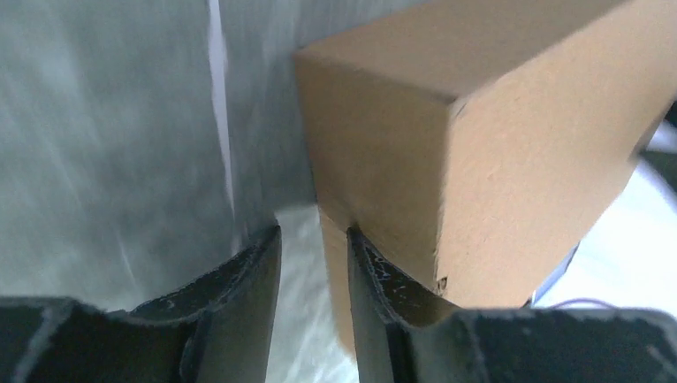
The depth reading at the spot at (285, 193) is 0.144 meters.
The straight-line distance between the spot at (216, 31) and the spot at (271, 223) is 0.073 meters.
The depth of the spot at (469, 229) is 0.122 meters.
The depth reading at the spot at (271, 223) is 0.147 meters.
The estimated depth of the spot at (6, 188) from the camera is 0.084 meters.
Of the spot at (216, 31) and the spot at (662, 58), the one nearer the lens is the spot at (216, 31).
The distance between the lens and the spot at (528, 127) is 0.117 meters.
